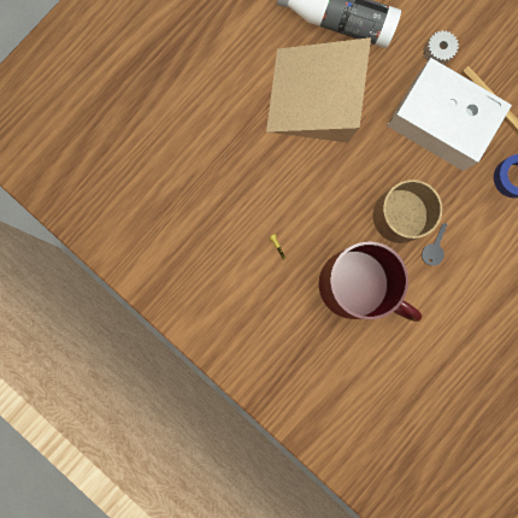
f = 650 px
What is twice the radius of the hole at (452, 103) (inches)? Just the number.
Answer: 0.4
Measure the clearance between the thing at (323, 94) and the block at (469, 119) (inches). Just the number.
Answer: 1.8
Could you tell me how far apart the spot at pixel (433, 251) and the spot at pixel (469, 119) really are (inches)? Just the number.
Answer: 6.3
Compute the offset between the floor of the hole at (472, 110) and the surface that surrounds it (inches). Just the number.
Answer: 0.7
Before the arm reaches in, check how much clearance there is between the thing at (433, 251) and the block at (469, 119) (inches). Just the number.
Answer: 2.7
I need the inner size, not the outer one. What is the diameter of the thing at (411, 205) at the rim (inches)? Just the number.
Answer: 2.5
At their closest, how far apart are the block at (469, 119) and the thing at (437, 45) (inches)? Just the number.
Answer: 0.6
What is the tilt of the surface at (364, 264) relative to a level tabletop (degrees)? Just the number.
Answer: 0
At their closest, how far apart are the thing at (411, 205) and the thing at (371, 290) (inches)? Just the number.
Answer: 1.0
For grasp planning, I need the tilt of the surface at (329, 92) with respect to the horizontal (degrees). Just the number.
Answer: 32
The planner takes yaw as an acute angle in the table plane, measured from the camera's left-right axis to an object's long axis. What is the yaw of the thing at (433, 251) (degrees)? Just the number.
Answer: 76
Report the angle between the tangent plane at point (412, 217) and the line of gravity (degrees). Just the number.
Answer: 90
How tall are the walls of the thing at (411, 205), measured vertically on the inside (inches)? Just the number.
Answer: 1.9
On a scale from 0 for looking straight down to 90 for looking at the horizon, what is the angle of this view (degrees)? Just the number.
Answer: 7
